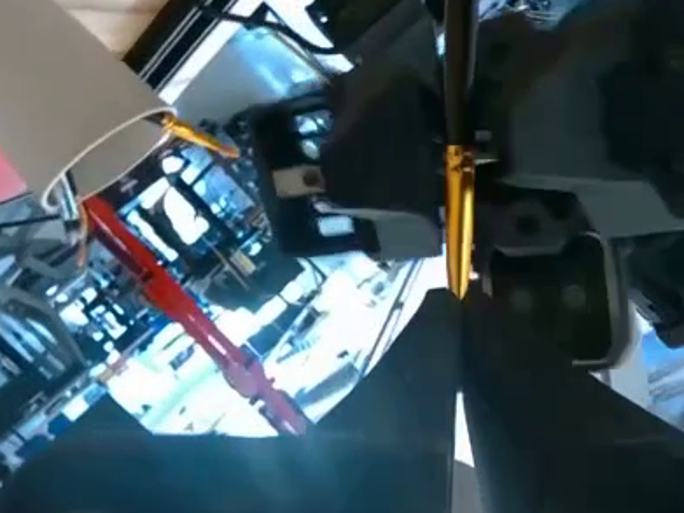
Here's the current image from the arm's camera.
- the orange-gold stretch at pixel [457, 263] camera distance: 0.10 metres
- d(the spot at [39, 361], the orange-gold stretch at pixel [457, 263]): 3.22 metres
- the spot at [209, 261] range from camera: 4.85 metres
- real distance the spot at [154, 168] to the spot at [273, 182]: 4.73 metres
- distance from camera to the spot at [613, 501]: 0.04 metres
- range to the spot at [42, 375]: 2.84 metres
